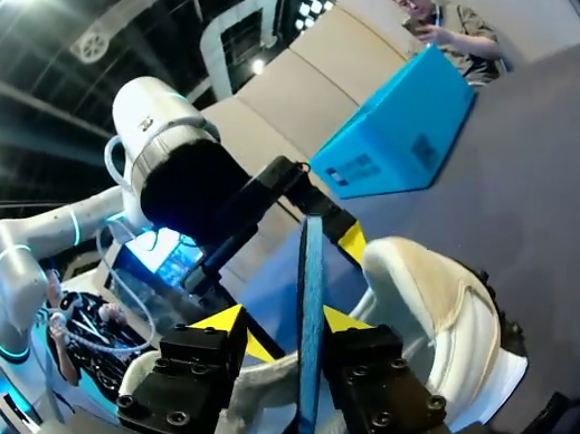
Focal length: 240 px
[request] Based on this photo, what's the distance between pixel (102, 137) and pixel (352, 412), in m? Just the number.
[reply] 5.580
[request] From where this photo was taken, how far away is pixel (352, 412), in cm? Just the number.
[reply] 5.2
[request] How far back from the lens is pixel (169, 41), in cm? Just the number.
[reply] 311.4
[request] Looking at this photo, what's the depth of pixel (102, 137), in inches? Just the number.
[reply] 140.9
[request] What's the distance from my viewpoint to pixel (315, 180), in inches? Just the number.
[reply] 85.5
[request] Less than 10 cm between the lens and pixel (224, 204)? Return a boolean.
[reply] False
